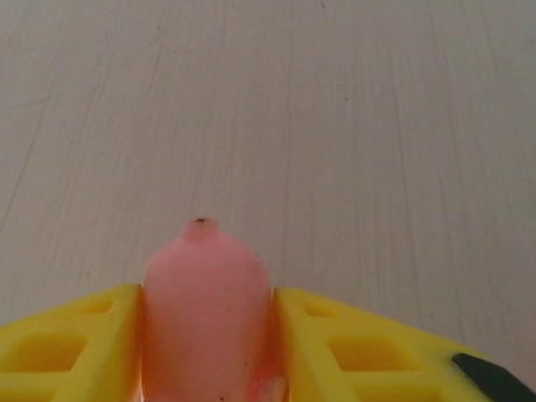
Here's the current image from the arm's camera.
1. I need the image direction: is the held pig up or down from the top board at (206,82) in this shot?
Down
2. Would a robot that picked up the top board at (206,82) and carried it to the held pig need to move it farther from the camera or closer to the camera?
Closer
